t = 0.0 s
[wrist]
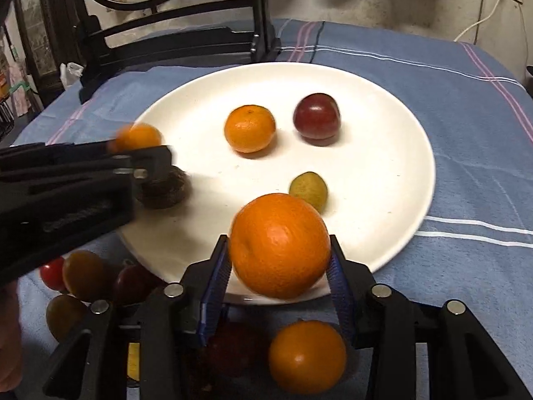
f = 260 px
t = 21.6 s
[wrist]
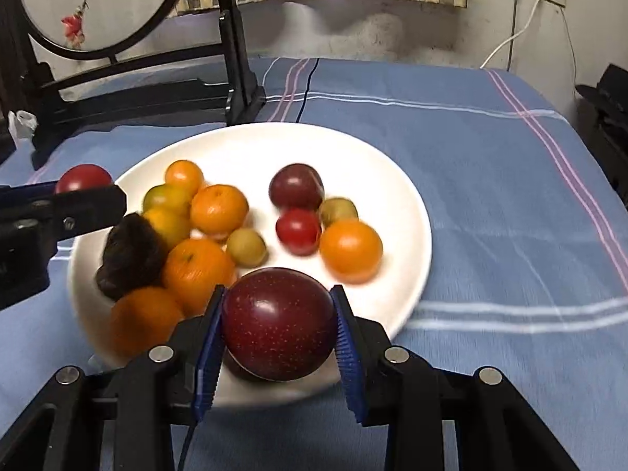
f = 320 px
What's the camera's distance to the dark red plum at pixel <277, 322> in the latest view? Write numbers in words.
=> four inches
